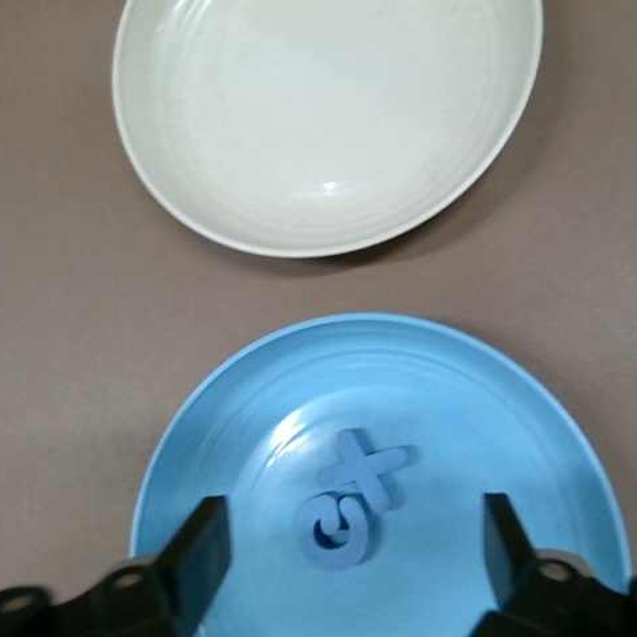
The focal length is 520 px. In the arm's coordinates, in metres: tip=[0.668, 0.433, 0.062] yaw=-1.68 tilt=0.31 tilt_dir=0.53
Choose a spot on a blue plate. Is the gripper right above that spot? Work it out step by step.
Blue plate: at (353, 437)
Spot straight below the gripper: (387, 480)
Gap right in the picture ≈ -0.015 m
Gap up in the picture ≈ 0.016 m
Picture right, in the arm's axes = (cos(yaw), sin(yaw)) = (cos(-1.68), sin(-1.68)) = (-0.109, -0.994)
Picture up, in the arm's axes = (-sin(yaw), cos(yaw)) = (0.994, -0.109)
Move = gap right × picture right + gap up × picture up = -0.015 × (-0.109, -0.994) + 0.016 × (0.994, -0.109) = (0.018, 0.013) m
Target = tip + move = (0.668, 0.433) + (0.018, 0.013) = (0.686, 0.446) m
Distance to move = √(0.018² + 0.013²) = 0.022 m
Lined up (within 0.02 m)? 0.022 ≥ 0.02, so no
